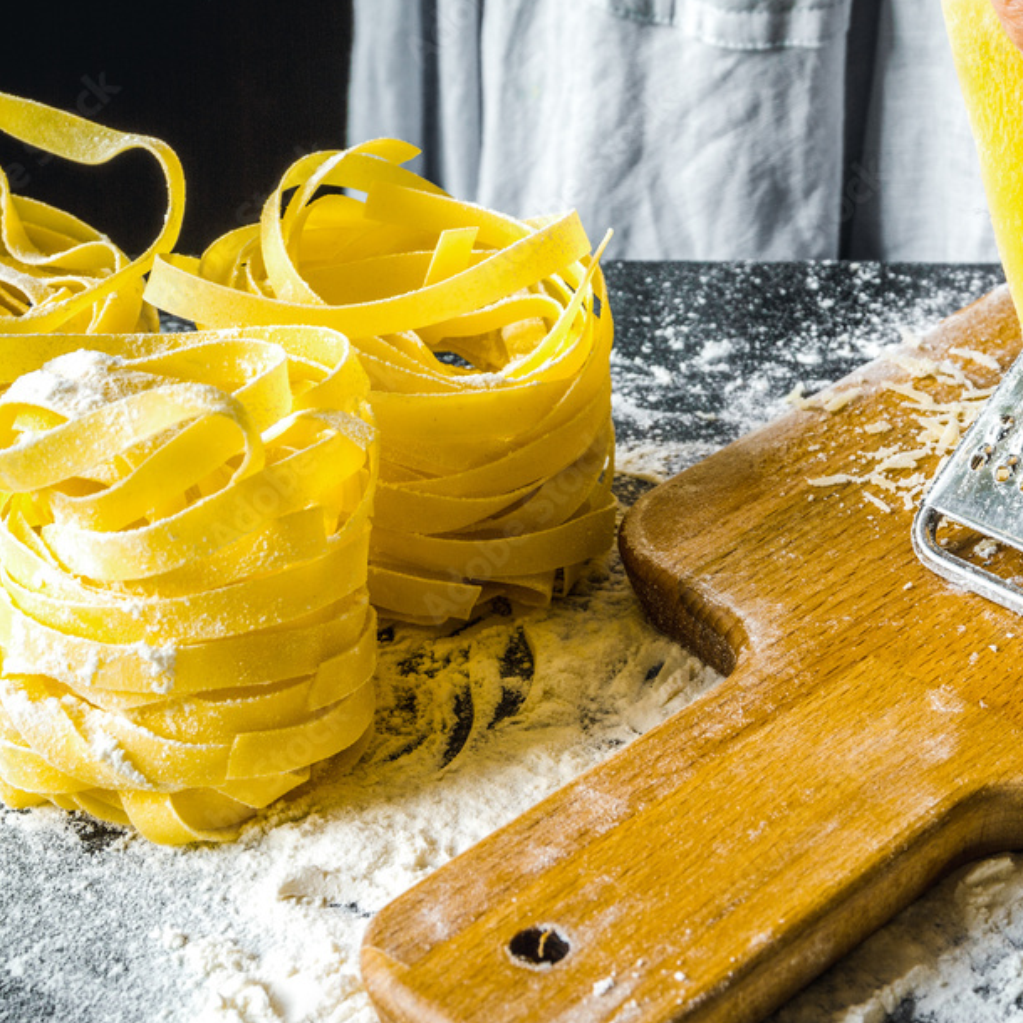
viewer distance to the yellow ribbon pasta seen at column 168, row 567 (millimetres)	326
